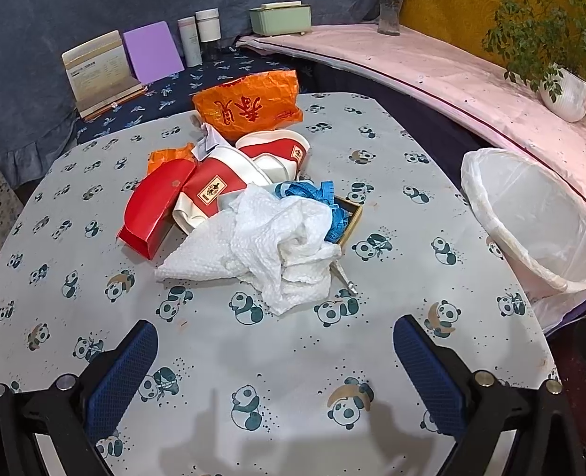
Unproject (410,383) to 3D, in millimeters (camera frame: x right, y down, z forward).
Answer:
(85, 104, 176)

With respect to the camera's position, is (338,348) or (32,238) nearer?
(338,348)

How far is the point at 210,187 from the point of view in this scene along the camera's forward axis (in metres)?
0.26

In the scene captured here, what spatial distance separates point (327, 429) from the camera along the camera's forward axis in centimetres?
16.0

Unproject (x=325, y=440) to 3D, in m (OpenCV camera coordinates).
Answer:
(0.024, 0.132, 0.155)

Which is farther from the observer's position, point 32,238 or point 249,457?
point 32,238

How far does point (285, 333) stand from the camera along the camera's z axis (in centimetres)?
20.9

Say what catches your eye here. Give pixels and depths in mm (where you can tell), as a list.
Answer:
- green box (282, 18): 750 mm
- dark flat box (349, 216)
- panda-print table (272, 399): 176 mm
- white bag (540, 225)
- red box (152, 211): 232 mm
- card holder (100, 70): 647 mm

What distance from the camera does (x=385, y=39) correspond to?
2.665ft

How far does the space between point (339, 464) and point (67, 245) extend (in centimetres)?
36.3

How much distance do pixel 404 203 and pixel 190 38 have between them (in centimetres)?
92.6

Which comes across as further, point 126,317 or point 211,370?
point 126,317

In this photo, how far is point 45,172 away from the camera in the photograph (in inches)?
26.10

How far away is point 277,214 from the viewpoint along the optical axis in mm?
218

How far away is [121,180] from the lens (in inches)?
13.98

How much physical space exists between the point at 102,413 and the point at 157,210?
0.660 feet

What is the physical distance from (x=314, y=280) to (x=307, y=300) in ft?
0.05

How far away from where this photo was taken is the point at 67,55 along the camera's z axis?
537 millimetres
